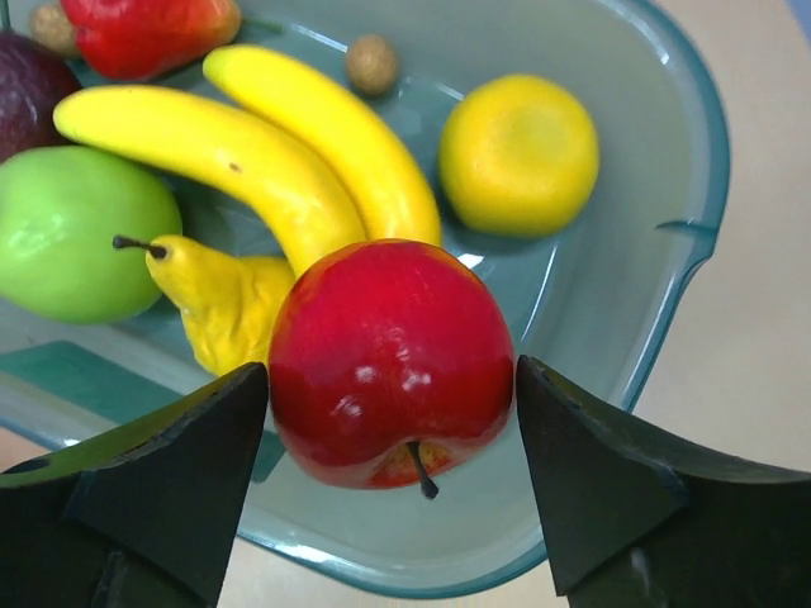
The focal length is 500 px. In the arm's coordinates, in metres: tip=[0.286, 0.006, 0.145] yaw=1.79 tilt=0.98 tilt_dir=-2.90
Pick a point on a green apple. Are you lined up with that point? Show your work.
Green apple: pixel (69, 196)
Going straight down, the gripper lands at: (390, 372)
Offset right in the image ≈ -0.134 m
Offset up in the image ≈ 0.072 m
Image right, in the arm's axes = (cos(yaw), sin(yaw)) = (cos(1.79), sin(1.79)) = (-0.217, 0.976)
Image up, in the arm's axes = (-sin(yaw), cos(yaw)) = (-0.976, -0.217)
Move = offset right * image right + offset up * image up = -0.134 * (-0.217, 0.976) + 0.072 * (-0.976, -0.217) = (-0.041, -0.146) m
New position = tip + move = (0.286, 0.006) + (-0.041, -0.146) = (0.245, -0.140) m
Distance to move = sqrt((-0.041)^2 + (-0.146)^2) = 0.152 m
Lined up (within 0.02 m)? 0.152 >= 0.02, so no
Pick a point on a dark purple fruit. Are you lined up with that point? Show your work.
Dark purple fruit: pixel (34, 76)
Going straight down, the gripper lands at: (390, 372)
Offset right in the image ≈ -0.169 m
Offset up in the image ≈ 0.138 m
Image right, in the arm's axes = (cos(yaw), sin(yaw)) = (cos(1.79), sin(1.79)) = (-0.217, 0.976)
Image up, in the arm's axes = (-sin(yaw), cos(yaw)) = (-0.976, -0.217)
Move = offset right * image right + offset up * image up = -0.169 * (-0.217, 0.976) + 0.138 * (-0.976, -0.217) = (-0.098, -0.195) m
New position = tip + move = (0.286, 0.006) + (-0.098, -0.195) = (0.188, -0.189) m
Distance to move = sqrt((-0.098)^2 + (-0.195)^2) = 0.218 m
Lined up (within 0.02 m)? 0.218 >= 0.02, so no
